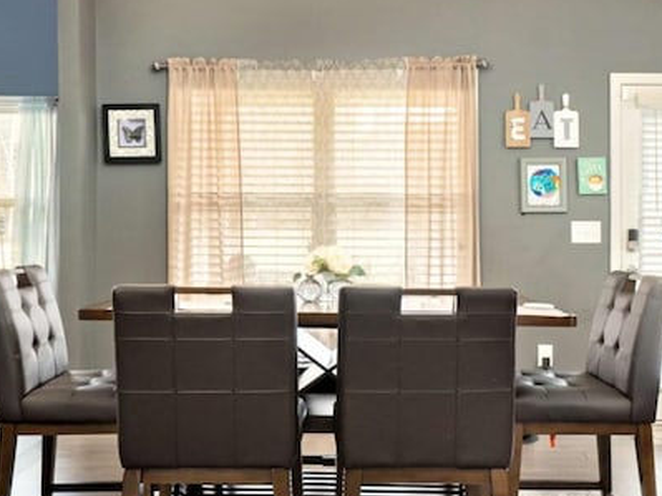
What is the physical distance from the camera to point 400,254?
4672mm

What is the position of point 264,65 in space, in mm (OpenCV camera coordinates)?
(-389, -1072, 4681)

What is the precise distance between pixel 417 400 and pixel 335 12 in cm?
309

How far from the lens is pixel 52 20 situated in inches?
236

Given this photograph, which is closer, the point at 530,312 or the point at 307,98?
the point at 530,312

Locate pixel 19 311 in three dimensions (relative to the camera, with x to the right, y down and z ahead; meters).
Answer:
(-0.99, 0.20, 2.55)

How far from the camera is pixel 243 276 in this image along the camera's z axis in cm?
471

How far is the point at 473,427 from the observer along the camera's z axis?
2.19 meters

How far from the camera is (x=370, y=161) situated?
15.3 feet

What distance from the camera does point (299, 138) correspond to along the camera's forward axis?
4689 mm

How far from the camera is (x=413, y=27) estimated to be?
184 inches

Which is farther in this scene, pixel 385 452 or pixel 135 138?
pixel 135 138

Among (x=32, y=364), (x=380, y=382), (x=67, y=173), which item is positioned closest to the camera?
(x=380, y=382)

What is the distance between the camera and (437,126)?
15.1ft

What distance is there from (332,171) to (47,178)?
2402mm

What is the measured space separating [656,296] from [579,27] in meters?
2.65

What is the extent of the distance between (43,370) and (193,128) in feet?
7.41

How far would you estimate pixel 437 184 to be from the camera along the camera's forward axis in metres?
4.63

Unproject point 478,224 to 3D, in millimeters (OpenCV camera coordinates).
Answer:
(863, -136, 4639)

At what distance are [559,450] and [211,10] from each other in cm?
315

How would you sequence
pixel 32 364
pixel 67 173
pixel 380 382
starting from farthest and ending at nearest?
1. pixel 67 173
2. pixel 32 364
3. pixel 380 382

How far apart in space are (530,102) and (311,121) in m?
1.29

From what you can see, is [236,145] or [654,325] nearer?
[654,325]
